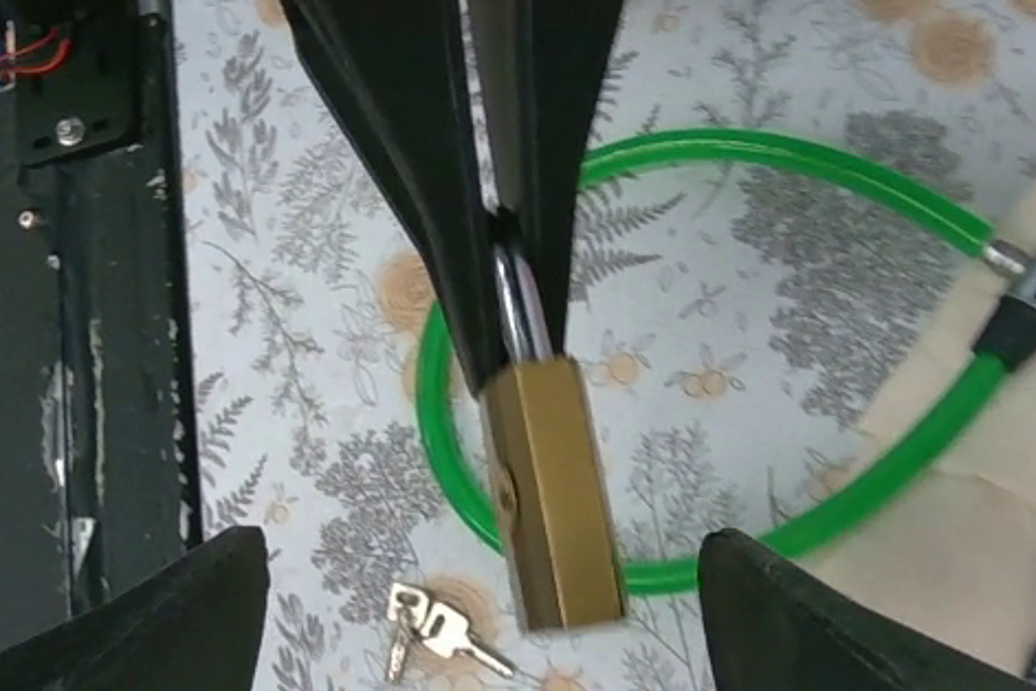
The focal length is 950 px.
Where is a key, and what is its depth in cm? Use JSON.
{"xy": [449, 641], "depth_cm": 38.6}
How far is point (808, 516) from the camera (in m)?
0.334
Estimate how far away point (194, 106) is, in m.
0.472
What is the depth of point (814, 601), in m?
0.109
